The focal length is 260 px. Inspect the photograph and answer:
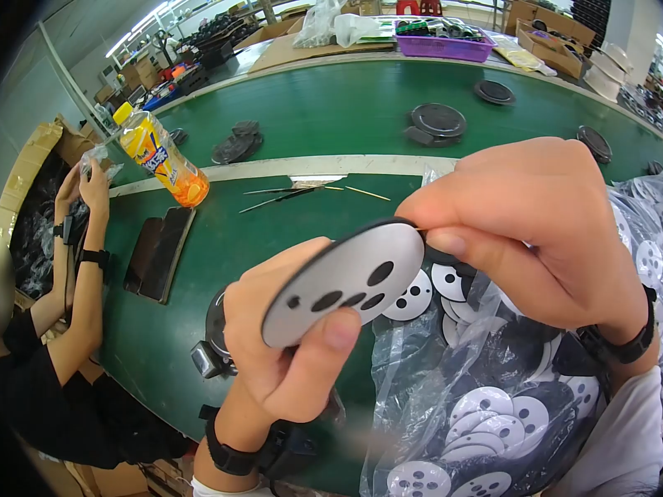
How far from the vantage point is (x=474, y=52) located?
0.426 metres

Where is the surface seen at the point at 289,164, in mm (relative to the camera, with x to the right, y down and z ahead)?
(-67, -129, 379)

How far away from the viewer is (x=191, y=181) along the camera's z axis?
0.357 meters

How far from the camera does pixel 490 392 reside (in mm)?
172

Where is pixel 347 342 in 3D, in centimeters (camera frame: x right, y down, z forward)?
(0.5, 3.3, 8.6)

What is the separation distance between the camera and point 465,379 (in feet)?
0.615

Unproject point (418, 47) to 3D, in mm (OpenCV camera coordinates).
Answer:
(202, -502, 461)

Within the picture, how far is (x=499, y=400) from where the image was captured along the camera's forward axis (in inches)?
6.52

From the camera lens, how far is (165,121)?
0.840 metres

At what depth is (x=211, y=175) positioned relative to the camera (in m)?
0.411

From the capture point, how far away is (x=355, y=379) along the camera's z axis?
22.9 cm

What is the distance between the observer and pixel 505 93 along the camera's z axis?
35.9 centimetres

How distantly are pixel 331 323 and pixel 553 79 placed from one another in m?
0.837

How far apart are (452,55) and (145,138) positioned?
680mm
